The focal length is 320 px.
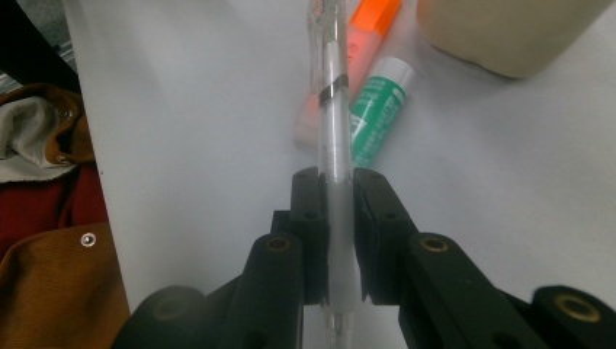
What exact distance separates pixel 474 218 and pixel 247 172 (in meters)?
0.13

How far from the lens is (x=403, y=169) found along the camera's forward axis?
0.583 feet

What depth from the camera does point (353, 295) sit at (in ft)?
0.28

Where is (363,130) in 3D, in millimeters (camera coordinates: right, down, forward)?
(29, -22, 162)

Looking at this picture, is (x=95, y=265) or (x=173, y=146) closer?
(x=173, y=146)

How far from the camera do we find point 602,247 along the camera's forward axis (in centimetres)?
15.1

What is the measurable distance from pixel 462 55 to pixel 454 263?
15.9 cm

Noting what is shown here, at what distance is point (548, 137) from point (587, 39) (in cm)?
6.8

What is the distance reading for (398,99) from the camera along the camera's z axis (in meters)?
0.17

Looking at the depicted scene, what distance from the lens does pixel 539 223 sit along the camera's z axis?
0.16 m

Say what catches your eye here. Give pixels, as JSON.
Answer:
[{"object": "clear pen", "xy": [334, 163]}]

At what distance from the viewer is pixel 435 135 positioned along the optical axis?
18.0cm

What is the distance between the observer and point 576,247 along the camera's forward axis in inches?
6.02

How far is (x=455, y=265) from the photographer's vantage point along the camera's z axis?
0.06 metres

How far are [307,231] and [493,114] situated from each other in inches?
6.12

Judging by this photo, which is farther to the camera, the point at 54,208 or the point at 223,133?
the point at 54,208

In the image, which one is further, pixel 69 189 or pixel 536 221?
pixel 69 189

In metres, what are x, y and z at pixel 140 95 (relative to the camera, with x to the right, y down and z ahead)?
(-0.118, -0.056, 0.222)
